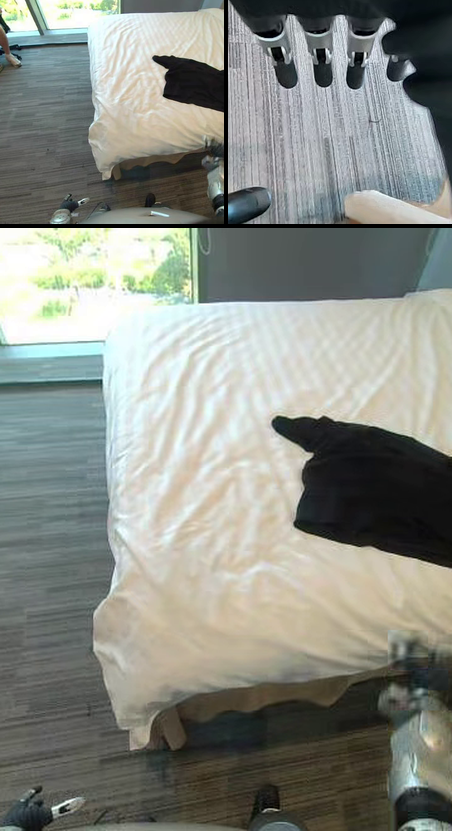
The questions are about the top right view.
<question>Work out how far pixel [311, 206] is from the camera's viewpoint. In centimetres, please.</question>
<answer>58.3</answer>
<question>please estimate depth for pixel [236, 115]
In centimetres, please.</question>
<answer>57.3</answer>
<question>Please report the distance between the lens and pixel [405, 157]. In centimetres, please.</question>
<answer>68.8</answer>
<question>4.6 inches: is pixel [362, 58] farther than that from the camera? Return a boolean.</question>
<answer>True</answer>
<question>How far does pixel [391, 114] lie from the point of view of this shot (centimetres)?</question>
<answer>70.8</answer>
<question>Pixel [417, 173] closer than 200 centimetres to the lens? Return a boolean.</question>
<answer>True</answer>
